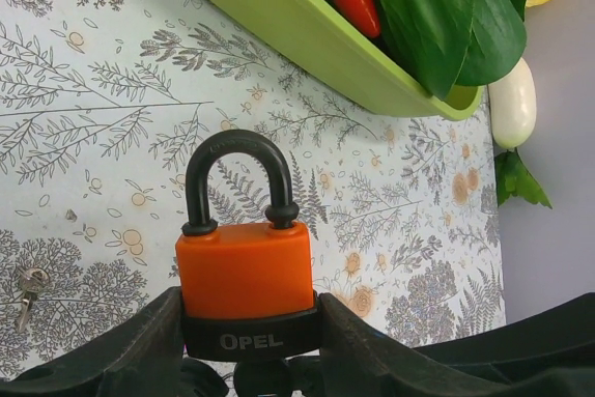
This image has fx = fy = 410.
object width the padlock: 1.6 inches
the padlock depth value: 4.8 inches
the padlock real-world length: 2.8 inches
